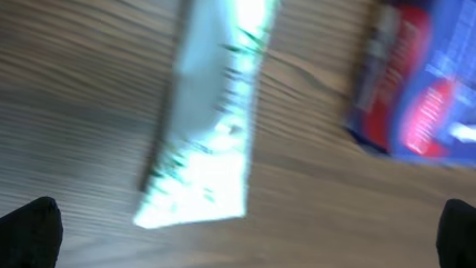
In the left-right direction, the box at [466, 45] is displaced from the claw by 6 inches to the right.
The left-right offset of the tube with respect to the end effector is 1 inch to the left.
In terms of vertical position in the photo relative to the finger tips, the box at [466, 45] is further up.
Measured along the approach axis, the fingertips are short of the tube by 4 inches.
